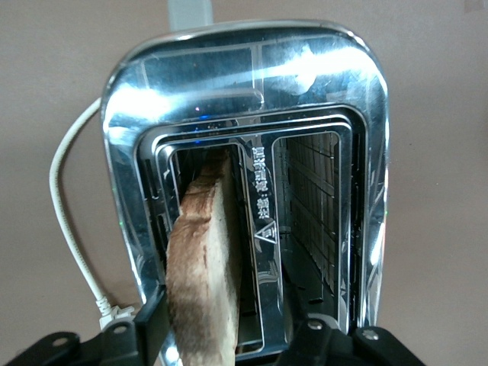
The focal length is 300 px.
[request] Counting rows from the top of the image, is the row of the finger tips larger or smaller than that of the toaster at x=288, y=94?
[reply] Larger.
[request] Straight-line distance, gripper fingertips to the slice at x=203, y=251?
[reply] About 0.050 m.
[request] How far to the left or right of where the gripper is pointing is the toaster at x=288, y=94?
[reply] Right 0.031 m.
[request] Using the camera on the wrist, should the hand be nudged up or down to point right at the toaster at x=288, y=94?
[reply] Up.
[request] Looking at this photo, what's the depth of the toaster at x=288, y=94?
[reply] About 0.142 m.
